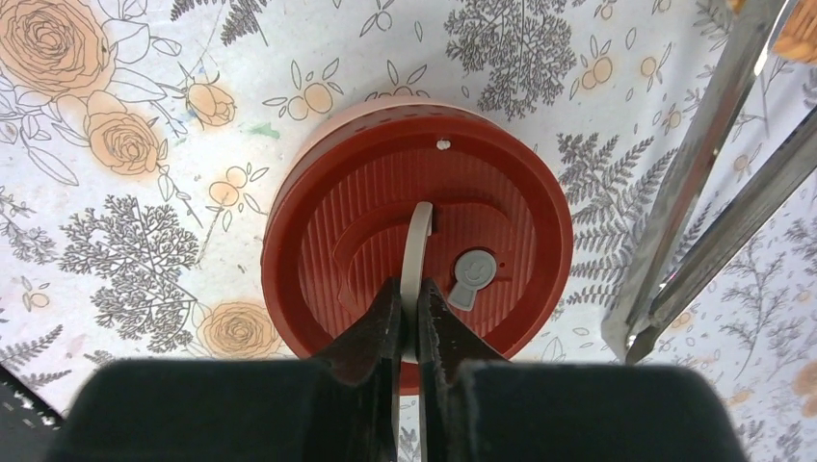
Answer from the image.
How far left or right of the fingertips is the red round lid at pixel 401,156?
0.1 inches left, roughly.
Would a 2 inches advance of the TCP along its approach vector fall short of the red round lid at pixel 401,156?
nope
